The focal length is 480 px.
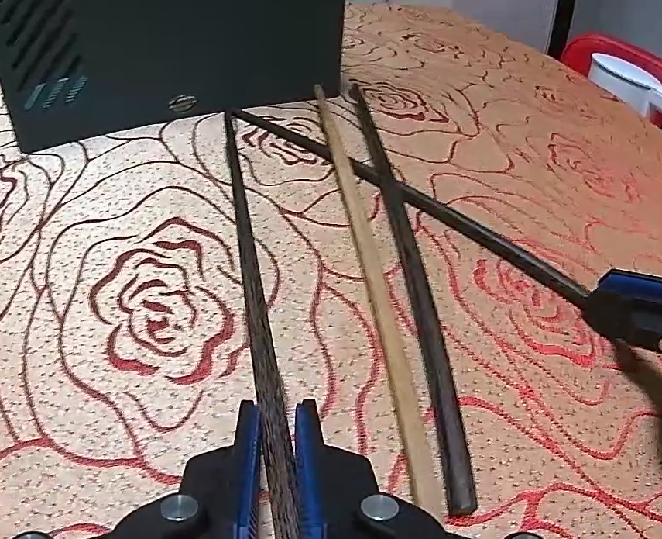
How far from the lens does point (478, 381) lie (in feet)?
0.477

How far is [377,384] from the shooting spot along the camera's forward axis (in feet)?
0.465

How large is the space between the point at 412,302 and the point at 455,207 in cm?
7.0

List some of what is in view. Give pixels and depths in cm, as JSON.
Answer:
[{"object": "light wooden chopstick", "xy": [376, 285], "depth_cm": 17.0}, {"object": "black utensil holder", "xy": [165, 34], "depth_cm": 22.7}, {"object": "dark chopstick", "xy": [414, 296], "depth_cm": 16.6}, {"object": "white kettle", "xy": [632, 92], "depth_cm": 60.9}]

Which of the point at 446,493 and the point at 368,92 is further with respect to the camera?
the point at 368,92

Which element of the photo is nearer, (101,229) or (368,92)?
(101,229)

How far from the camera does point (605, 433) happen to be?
133 millimetres

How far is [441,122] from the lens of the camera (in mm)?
285

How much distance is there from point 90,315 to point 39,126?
5.93 inches

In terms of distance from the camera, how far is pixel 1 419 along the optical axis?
0.116 m

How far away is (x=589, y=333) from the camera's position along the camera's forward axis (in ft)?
0.542

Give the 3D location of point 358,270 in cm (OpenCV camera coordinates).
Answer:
(1.0, 0.0, 17.8)

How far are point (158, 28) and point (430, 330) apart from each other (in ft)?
0.677

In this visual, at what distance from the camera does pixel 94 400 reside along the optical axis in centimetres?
12.7

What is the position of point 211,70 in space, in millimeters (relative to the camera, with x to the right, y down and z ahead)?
(-66, -116, 254)

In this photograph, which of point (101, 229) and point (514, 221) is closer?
point (101, 229)

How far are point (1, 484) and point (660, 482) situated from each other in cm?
20.6

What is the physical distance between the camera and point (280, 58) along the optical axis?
0.874ft
